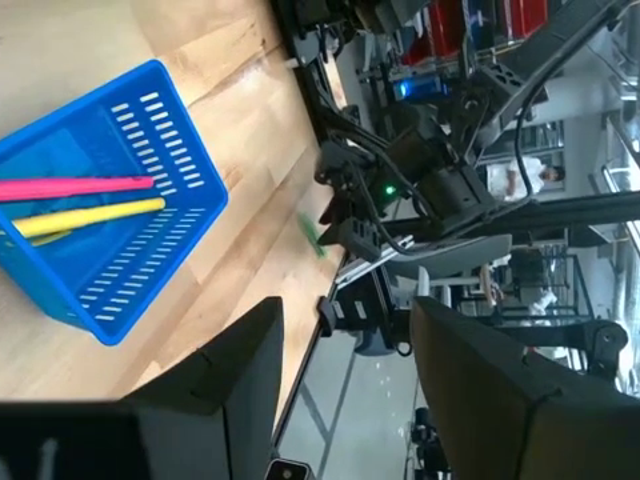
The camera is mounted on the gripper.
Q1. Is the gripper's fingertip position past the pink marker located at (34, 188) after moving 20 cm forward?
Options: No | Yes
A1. Yes

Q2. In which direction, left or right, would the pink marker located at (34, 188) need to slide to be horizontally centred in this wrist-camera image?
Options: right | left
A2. right

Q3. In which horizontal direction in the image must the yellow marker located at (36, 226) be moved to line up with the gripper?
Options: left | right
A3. right

